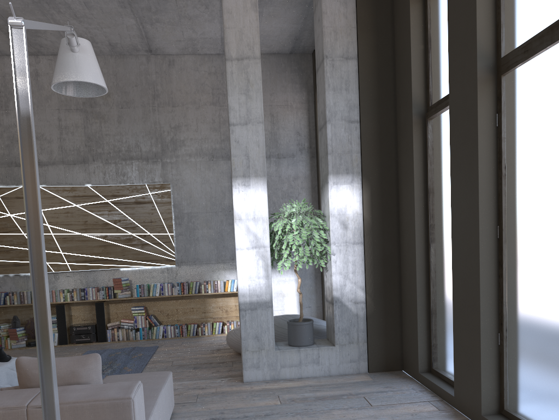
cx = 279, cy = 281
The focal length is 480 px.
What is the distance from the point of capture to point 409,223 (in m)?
5.52

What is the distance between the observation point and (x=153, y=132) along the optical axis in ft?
28.6

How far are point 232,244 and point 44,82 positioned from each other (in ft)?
14.2

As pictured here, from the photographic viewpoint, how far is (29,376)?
318 centimetres

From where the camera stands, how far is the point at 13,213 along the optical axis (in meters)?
8.25

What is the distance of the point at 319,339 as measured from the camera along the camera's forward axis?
6.36 meters

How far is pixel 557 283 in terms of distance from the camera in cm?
338

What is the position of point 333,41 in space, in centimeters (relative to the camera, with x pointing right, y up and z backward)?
(63, 281, -559)

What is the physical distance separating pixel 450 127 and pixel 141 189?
5.98 meters

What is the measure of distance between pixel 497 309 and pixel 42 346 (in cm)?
349

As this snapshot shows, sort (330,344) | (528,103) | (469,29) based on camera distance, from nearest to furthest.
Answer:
(528,103) < (469,29) < (330,344)

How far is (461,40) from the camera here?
13.5ft

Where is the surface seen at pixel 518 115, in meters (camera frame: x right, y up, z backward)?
(1.85, 1.29, -3.72)

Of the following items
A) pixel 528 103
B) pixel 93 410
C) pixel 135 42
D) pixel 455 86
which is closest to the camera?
pixel 93 410

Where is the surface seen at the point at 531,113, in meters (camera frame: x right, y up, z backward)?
(1.87, 1.25, -3.56)

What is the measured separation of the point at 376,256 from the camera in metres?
5.85

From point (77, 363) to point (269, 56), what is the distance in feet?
24.3

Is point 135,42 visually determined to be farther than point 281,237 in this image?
Yes

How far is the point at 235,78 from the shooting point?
551 centimetres

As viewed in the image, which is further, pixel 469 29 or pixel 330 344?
pixel 330 344

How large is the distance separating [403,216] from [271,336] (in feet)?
6.98

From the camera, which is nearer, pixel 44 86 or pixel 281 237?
pixel 281 237

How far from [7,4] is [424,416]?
7.54 m
